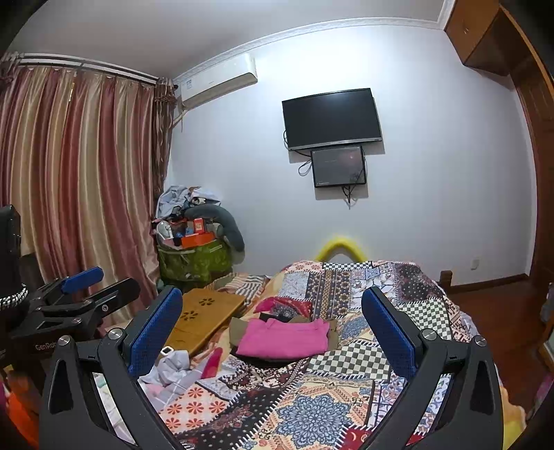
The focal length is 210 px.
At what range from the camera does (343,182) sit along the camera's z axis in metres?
1.47

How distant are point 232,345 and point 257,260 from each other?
1369mm

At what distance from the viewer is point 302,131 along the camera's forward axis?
1.51m

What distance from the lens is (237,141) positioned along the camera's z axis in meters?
1.81

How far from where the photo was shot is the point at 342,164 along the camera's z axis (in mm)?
1448

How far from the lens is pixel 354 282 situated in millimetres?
845

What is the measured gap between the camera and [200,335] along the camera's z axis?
27.24 inches

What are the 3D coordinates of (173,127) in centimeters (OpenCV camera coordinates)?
(-110.3, -117.1, 206.5)

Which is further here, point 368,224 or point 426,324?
point 368,224

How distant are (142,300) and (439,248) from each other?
249.2 cm

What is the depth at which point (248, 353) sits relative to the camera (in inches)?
20.65

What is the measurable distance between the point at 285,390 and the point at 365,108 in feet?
5.57

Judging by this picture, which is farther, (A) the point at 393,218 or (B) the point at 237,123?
(B) the point at 237,123

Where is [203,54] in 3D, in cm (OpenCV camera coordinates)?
(-68.7, -180.2, 156.7)

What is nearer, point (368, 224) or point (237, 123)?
point (368, 224)

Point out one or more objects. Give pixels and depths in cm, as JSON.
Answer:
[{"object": "wooden lap table", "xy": [204, 316], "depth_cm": 81.8}]

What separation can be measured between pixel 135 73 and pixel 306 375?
2.71 meters

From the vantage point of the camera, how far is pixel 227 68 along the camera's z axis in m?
1.55
